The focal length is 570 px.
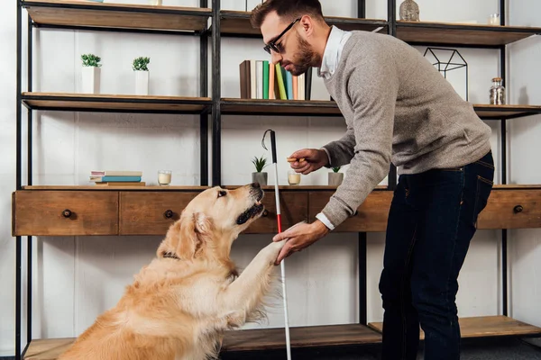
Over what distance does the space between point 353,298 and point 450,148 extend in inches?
75.0

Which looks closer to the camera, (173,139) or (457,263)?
(457,263)

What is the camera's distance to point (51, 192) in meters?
2.71

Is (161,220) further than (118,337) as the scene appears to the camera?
Yes

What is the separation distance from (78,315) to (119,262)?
1.23 ft

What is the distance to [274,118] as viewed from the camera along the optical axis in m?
3.49

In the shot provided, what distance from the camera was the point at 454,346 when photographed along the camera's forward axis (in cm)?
186

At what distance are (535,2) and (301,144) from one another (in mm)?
1673

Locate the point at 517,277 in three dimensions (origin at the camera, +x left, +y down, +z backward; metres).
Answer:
(-1.60, 0.64, -3.72)

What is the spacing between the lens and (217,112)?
2.97 meters

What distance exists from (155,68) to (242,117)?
1.90 ft

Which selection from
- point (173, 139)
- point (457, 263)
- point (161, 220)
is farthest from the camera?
point (173, 139)

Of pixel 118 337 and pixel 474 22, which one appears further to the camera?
pixel 474 22

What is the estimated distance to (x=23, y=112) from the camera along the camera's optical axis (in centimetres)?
319

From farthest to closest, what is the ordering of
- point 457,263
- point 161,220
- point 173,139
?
point 173,139 → point 161,220 → point 457,263

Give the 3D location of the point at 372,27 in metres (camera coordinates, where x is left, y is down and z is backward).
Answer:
(-0.58, -0.87, -3.25)

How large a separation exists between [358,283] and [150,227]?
57.9 inches

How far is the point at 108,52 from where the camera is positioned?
328cm

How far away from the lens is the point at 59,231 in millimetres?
2715

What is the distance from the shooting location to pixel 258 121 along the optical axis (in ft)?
11.3

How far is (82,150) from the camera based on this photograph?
327 centimetres

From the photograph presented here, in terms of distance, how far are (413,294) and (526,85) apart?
223cm

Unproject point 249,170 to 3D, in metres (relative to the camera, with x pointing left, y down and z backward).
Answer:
(0.13, -0.06, -3.43)
